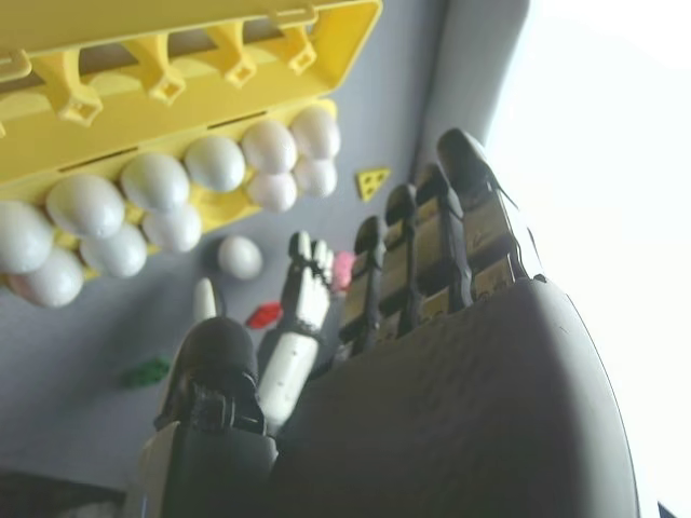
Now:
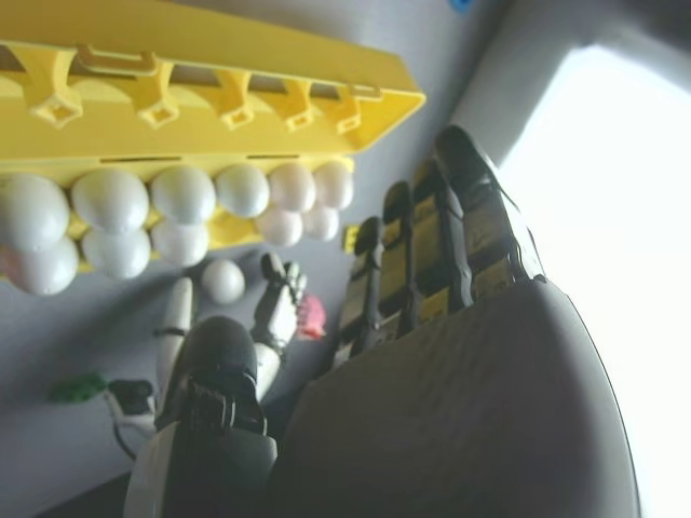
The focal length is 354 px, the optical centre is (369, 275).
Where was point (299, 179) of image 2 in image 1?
[273, 138]
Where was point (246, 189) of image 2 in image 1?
[216, 163]
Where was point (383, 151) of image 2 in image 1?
[373, 80]
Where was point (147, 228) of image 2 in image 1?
[135, 223]
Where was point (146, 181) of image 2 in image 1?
[114, 179]
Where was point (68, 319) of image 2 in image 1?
[110, 318]
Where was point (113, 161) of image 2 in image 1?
[74, 167]
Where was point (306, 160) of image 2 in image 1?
[276, 113]
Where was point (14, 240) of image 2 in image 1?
[6, 265]
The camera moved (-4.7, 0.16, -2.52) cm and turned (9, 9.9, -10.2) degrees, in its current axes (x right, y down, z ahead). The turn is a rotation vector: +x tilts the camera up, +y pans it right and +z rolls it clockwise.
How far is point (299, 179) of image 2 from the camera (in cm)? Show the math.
Same point in image 1: (273, 138)
Lens distortion: small
Corrected for the turn = (273, 138) rotated by (-9, -9.9, 10.2) degrees = (232, 173)
Shift in x = 232 - 299 = -67 px
Pixels from centre = 232 - 369 = -137 px
Depth = (focal length × move right - pixels from centre × move ahead) / shift = (354 × (-4.7) - (-137) × (-2.52)) / (-67) = (-1663.8 - 345.24) / (-67) = -2009.04 / (-67) = 30.0 cm
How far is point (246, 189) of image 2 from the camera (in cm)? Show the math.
Same point in image 1: (216, 163)
Lens distortion: small
Corrected for the turn = (216, 163) rotated by (-9, -9.9, 10.2) degrees = (165, 183)
Shift in x = 165 - 246 = -81 px
Pixels from centre = 165 - 369 = -204 px
Depth = (focal length × move right - pixels from centre × move ahead) / shift = (354 × (-4.7) - (-204) × (-2.52)) / (-81) = (-1663.8 - 514.08) / (-81) = -2177.88 / (-81) = 26.9 cm
